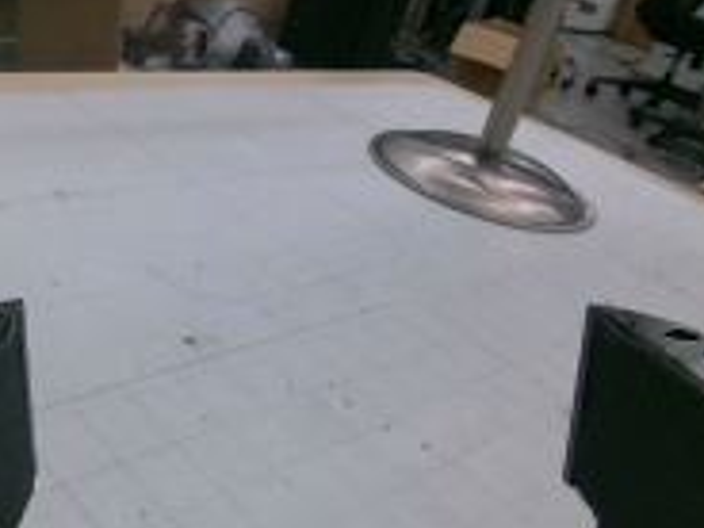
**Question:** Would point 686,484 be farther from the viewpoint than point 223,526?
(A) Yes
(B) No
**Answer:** (B)

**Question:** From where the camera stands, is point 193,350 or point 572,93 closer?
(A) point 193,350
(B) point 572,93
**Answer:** (A)

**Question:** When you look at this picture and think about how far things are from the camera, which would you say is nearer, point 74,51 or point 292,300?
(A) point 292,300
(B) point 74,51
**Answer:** (A)

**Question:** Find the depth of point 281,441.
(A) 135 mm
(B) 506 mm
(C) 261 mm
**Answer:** (C)

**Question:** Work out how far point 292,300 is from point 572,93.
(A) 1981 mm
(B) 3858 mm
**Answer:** (B)

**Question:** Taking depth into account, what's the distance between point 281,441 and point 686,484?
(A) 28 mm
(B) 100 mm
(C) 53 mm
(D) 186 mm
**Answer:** (D)

